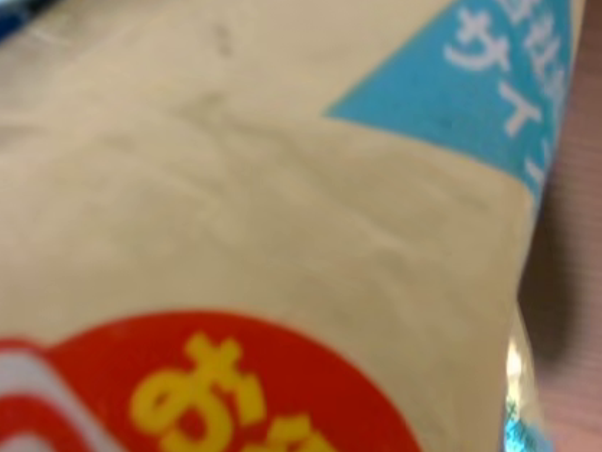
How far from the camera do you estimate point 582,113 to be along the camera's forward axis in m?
0.128

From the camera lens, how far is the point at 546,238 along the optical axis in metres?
0.151

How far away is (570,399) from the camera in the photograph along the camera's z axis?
18.6cm

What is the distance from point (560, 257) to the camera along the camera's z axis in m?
0.153

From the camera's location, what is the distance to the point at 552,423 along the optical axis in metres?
0.194

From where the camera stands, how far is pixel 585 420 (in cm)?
19.1
